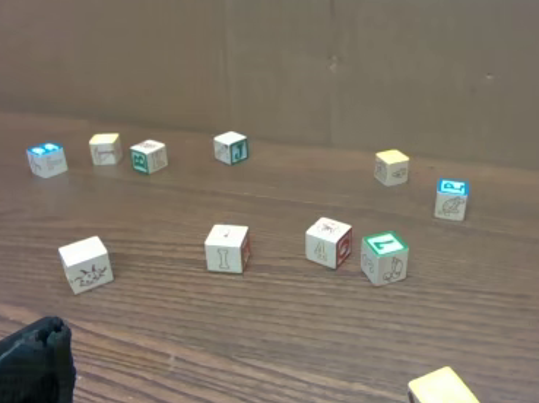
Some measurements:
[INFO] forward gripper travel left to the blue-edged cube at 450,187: 359 mm
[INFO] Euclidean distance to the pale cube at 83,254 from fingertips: 339 mm
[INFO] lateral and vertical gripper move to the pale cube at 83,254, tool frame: left by 190 mm, then down by 146 mm
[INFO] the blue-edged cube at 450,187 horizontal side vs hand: right
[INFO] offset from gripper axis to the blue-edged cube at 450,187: right by 128 mm, then down by 144 mm
